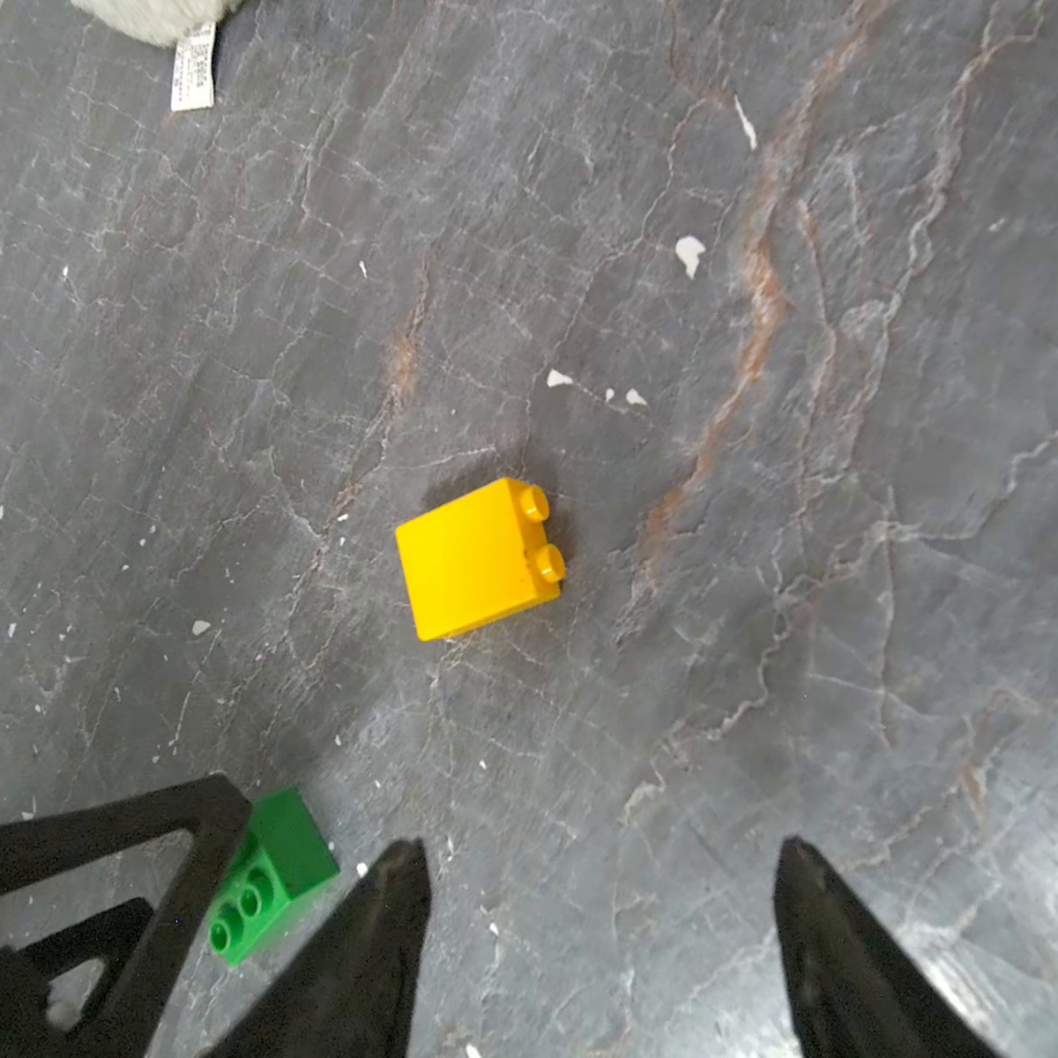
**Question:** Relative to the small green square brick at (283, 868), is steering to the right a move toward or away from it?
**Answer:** Away from

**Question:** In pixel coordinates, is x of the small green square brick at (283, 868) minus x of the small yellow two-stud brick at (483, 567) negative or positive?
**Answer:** Negative

